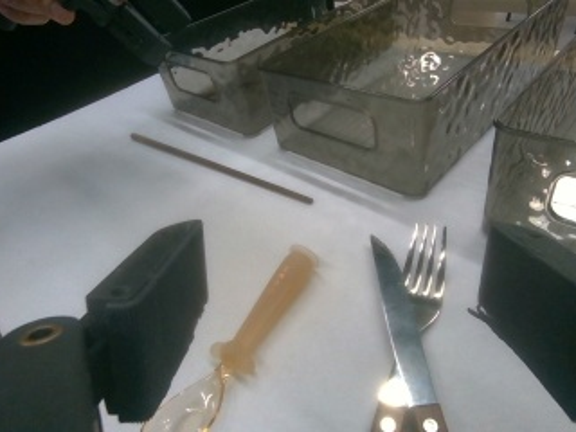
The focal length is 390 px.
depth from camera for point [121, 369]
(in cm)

6.7 cm.

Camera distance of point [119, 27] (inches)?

11.5 in.

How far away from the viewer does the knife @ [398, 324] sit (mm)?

196 mm.

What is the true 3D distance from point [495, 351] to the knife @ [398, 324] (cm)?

4.7 cm.

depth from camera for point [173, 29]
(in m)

0.366 m.

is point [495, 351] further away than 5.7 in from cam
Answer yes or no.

Yes.

